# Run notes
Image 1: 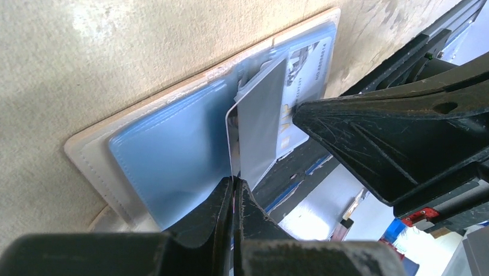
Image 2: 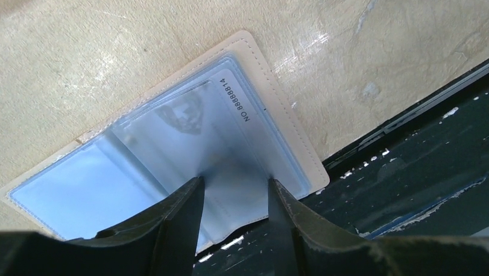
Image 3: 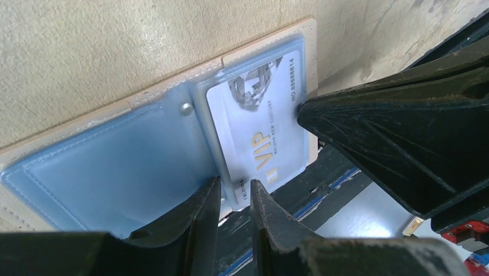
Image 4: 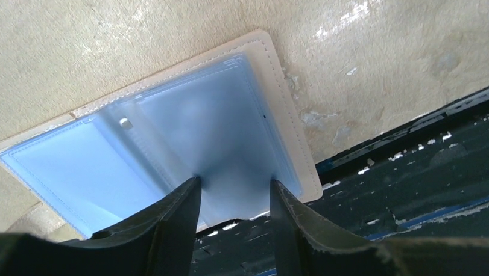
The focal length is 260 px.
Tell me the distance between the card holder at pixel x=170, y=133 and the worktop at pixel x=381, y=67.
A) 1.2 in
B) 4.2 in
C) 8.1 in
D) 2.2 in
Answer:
B)
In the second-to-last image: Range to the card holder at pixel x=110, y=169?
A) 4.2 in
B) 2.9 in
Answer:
A)
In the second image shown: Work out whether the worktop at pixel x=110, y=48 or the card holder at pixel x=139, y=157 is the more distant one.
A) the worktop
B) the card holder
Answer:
B)
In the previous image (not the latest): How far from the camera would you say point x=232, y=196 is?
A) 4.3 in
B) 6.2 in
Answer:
B)
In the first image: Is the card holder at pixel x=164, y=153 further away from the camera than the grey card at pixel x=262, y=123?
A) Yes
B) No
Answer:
B)
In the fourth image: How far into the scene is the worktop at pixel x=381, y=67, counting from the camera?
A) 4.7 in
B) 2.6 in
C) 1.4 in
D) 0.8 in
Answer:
A)
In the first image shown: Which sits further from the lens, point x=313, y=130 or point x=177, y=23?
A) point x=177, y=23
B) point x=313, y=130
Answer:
B)
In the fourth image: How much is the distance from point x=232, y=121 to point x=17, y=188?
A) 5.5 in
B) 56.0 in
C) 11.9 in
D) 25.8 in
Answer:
A)
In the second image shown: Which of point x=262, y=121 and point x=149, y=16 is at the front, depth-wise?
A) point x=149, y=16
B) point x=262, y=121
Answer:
A)
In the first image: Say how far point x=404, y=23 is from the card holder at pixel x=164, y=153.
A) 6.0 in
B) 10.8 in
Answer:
B)
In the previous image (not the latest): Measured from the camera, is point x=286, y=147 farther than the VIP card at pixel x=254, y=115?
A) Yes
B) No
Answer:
A)
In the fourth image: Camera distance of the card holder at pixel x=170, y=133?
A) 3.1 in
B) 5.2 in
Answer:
B)
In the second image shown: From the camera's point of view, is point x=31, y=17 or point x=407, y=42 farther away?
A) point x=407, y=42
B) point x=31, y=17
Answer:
A)
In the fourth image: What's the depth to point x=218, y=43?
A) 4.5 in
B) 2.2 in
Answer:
A)
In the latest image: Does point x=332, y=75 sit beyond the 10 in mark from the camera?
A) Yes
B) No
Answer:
B)
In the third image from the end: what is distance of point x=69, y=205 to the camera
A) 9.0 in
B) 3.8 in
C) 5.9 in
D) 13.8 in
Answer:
C)
